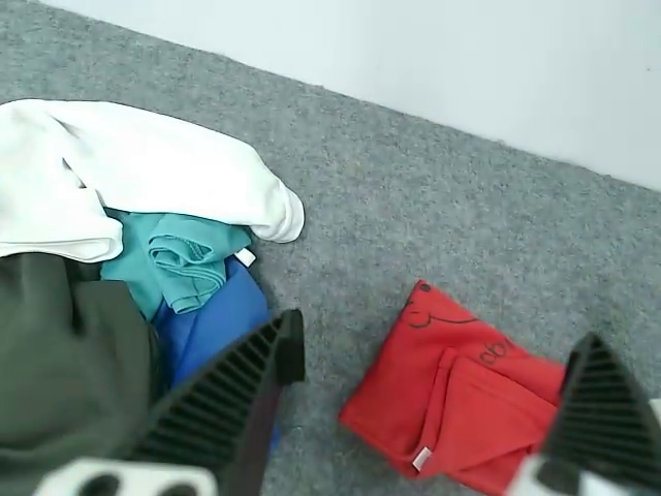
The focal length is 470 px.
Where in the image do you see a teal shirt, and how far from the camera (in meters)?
[177,259], 0.304 meters

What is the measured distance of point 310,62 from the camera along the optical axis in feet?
1.578

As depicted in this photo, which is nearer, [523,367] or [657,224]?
[523,367]

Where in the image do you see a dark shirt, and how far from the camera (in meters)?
(62, 352), 0.236 meters

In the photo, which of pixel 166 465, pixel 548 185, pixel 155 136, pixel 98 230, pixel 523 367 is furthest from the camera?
pixel 548 185

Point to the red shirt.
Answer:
(454, 397)

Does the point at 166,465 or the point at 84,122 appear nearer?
the point at 166,465

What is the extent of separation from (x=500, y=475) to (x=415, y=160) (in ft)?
0.976

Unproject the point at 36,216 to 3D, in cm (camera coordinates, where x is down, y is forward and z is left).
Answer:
(-2.0, 28.2, 17.7)

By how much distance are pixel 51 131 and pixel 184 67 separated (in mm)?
195

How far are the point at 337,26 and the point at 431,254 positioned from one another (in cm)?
23.5

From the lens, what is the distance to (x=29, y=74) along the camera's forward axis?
0.412 m

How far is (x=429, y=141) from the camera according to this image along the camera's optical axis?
505mm

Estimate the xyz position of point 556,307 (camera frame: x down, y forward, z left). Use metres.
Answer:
(0.055, 0.442, -0.214)

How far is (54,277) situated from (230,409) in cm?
21.8

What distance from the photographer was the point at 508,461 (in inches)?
13.04

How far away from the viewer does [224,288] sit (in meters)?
0.315

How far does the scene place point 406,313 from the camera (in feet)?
1.222

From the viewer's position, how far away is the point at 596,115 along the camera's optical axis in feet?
1.615

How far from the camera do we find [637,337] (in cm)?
45.2
